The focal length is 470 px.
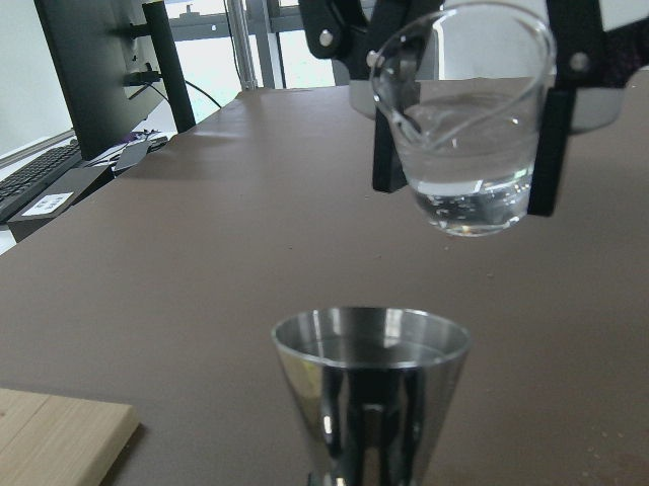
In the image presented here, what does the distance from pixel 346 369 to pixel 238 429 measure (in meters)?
0.232

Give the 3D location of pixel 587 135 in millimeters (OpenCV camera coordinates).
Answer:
(388, -164, 696)

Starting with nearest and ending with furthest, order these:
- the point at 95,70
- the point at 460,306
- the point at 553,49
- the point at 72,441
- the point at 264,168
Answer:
the point at 553,49
the point at 72,441
the point at 460,306
the point at 264,168
the point at 95,70

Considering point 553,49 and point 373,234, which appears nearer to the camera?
point 553,49

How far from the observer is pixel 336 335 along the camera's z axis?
135mm

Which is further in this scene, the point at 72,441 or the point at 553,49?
the point at 72,441

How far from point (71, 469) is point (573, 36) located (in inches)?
12.25

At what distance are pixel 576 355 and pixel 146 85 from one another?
0.939 meters

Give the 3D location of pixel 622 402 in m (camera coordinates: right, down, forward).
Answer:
(0.183, 0.097, 0.289)

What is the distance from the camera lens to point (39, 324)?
42.1 centimetres

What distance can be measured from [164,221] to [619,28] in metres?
0.548

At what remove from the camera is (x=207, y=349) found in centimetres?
37.0

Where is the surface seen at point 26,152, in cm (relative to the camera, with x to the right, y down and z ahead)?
(-80.6, -25.3, 127.1)

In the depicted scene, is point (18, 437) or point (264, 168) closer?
point (18, 437)

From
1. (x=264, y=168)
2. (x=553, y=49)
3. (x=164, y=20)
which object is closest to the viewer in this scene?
(x=553, y=49)

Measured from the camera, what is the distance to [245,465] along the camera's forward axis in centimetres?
27.8

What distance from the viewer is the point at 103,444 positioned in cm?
28.0

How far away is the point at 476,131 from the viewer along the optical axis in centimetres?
12.3

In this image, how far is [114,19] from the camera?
83.8 centimetres

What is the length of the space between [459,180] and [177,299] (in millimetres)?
356

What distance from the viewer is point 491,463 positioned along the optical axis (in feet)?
0.863

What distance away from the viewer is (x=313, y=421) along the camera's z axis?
4.29 inches

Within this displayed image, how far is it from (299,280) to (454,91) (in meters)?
0.330
